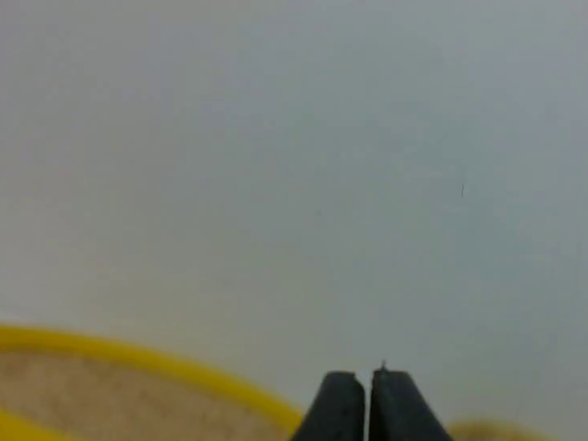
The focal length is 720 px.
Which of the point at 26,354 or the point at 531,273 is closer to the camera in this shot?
the point at 26,354

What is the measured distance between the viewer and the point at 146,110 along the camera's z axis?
0.532m

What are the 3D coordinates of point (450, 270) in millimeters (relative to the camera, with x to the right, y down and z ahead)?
(126, 41, 574)

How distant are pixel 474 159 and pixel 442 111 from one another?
46 mm

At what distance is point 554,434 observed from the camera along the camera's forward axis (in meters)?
0.617

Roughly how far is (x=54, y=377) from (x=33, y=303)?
95 millimetres

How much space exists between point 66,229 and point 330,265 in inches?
7.89

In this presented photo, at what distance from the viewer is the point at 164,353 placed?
58.8 centimetres

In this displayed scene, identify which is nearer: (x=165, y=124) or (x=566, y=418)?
(x=165, y=124)

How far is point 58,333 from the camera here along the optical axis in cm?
55.2

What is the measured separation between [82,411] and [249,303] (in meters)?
0.159

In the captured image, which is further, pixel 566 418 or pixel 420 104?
pixel 566 418

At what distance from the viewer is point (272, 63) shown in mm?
523

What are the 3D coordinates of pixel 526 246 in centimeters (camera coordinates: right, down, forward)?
(18.7, 2.1, 56.8)

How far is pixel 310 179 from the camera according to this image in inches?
21.64

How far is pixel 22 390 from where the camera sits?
456mm

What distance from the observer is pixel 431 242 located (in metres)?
0.566

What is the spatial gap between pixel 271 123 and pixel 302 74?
0.042 m

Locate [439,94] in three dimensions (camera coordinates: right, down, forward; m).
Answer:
(0.108, -0.093, 0.531)

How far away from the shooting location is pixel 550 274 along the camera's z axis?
22.66 inches

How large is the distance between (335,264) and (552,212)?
0.582ft
